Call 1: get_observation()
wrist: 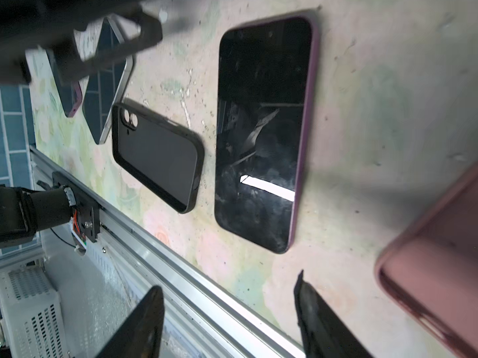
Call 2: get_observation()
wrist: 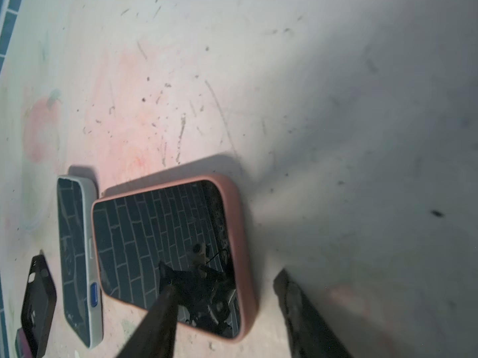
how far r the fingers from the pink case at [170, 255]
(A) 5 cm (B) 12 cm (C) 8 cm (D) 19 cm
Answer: A
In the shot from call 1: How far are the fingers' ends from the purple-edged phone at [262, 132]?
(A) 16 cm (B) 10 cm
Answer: B
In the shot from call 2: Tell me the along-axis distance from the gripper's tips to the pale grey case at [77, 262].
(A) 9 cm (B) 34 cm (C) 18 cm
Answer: A
